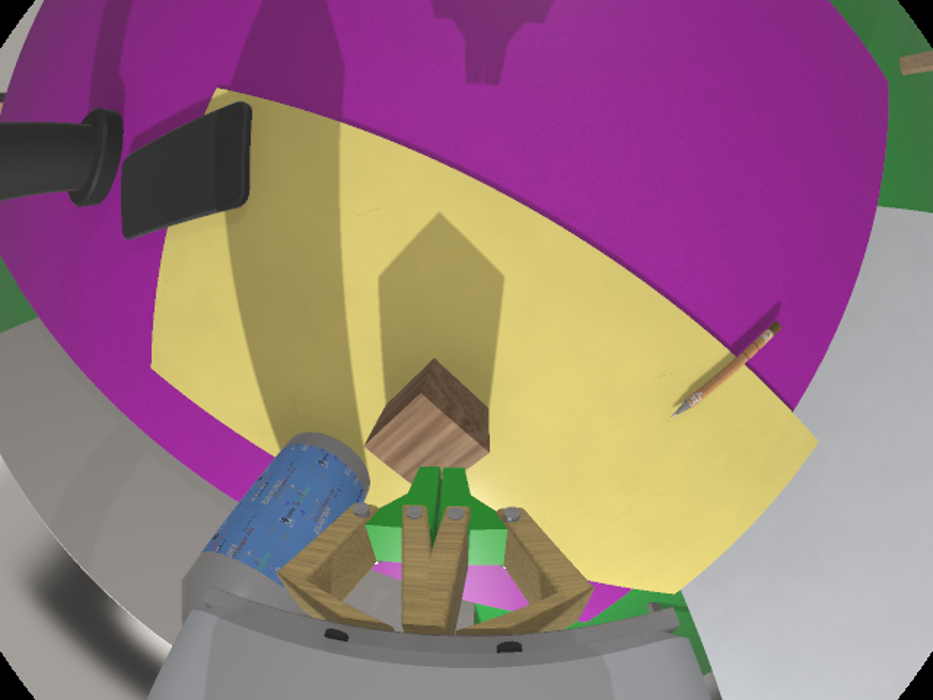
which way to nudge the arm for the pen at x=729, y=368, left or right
Right, judging by the image.
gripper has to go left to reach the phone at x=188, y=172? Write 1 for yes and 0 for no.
1
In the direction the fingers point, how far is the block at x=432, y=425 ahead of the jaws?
That'd be 4.4 cm.
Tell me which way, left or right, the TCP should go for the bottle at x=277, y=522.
Should be left.
